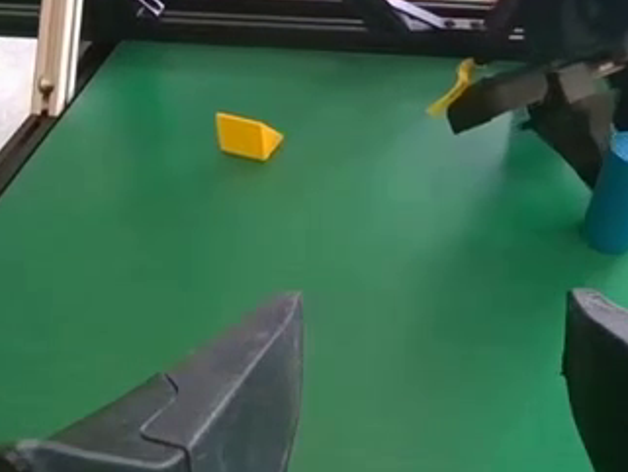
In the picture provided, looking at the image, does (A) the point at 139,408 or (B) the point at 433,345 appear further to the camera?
(B) the point at 433,345

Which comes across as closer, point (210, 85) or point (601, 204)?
point (601, 204)

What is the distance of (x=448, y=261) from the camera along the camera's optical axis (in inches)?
13.02

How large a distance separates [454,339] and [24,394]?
18.9 centimetres

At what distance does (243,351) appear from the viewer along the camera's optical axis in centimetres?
8.2

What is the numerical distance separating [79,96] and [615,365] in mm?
445

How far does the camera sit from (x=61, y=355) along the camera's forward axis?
0.300 m

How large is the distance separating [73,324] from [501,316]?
0.668ft

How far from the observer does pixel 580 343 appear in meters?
0.092

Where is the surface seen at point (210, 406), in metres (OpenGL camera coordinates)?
(-0.011, -0.018, -0.069)

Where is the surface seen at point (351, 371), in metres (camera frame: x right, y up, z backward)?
(0.018, -0.060, -0.286)

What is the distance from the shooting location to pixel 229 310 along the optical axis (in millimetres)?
314

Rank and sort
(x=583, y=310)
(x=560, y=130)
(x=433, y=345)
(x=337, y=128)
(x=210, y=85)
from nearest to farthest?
(x=583, y=310), (x=433, y=345), (x=560, y=130), (x=337, y=128), (x=210, y=85)

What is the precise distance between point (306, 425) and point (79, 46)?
372 millimetres

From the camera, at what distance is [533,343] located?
0.291 metres

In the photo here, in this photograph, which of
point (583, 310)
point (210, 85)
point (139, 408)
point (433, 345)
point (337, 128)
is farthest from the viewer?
point (210, 85)

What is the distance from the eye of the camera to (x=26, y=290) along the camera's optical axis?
33.0cm

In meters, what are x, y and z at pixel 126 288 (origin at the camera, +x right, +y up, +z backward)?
(-0.092, -0.026, -0.328)

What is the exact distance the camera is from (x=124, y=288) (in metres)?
0.328

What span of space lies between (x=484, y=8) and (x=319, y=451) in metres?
0.393

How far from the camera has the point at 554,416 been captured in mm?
264

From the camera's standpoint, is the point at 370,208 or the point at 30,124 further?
the point at 30,124

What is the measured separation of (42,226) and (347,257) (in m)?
0.169
